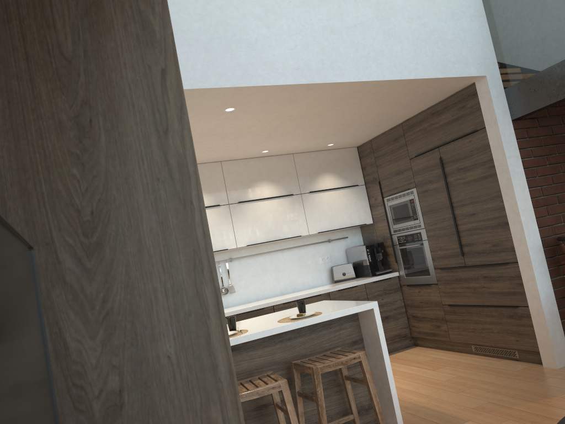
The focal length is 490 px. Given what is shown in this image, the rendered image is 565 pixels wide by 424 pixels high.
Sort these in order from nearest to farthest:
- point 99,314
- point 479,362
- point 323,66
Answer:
point 99,314, point 323,66, point 479,362

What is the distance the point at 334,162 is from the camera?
5778 millimetres

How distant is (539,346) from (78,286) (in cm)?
423

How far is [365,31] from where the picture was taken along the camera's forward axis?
11.9 ft

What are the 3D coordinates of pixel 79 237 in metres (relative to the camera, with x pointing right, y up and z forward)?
(-0.22, -0.03, 0.52)

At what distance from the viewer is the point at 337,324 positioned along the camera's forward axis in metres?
3.42

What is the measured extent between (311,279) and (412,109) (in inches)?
89.8

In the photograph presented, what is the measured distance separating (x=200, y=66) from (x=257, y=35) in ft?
1.59

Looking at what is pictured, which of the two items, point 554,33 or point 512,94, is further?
point 512,94

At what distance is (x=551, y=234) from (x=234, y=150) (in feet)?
9.67

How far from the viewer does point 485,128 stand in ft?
13.5

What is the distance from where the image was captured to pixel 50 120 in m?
0.53

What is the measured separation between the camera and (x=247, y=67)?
10.6 ft

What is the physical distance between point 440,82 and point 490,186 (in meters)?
0.98

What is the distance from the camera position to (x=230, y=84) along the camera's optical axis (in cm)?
316

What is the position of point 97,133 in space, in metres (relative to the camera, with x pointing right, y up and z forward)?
(-0.20, 0.09, 0.54)

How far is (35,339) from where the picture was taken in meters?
0.33

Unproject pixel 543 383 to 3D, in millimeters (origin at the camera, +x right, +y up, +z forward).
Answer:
(1895, -1246, 3548)

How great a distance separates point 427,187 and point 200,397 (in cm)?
462

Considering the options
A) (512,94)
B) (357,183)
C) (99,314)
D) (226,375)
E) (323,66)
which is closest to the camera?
(99,314)

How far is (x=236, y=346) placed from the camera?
313 centimetres

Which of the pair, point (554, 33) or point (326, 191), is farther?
point (326, 191)
